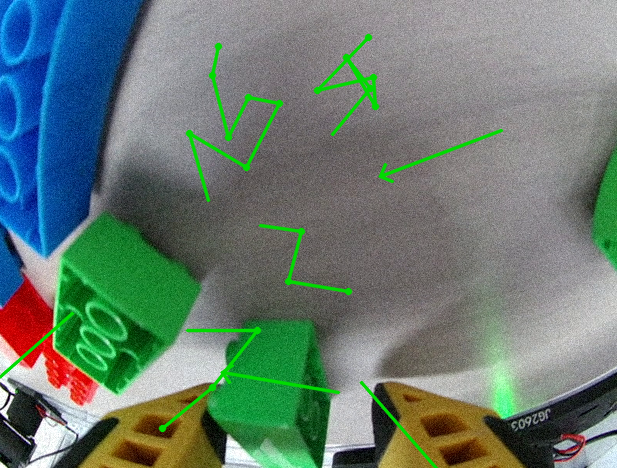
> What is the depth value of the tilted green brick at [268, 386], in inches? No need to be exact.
3
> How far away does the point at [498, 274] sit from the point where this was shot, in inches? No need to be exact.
3
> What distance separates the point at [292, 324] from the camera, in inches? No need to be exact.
3
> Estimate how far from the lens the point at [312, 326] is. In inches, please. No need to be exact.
3
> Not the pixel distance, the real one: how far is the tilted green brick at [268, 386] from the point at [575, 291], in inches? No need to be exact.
3
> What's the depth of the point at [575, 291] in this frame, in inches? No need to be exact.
3
